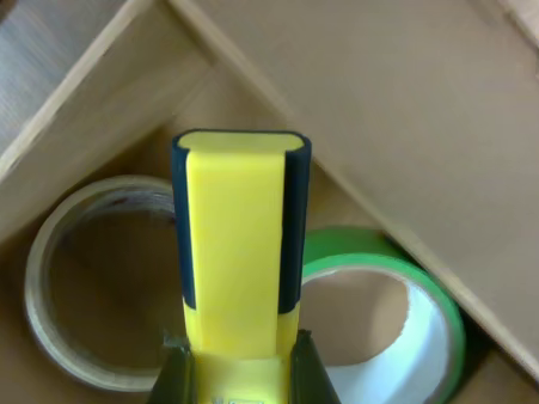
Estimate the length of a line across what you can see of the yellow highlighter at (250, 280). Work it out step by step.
Real size ≈ 2.1 cm
Opposite edges: (183, 280), (300, 280)
Size in pixels = 300 − 183 = 117 px
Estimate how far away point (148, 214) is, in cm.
20.9
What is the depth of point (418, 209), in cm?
10.9
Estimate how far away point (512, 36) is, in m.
0.166
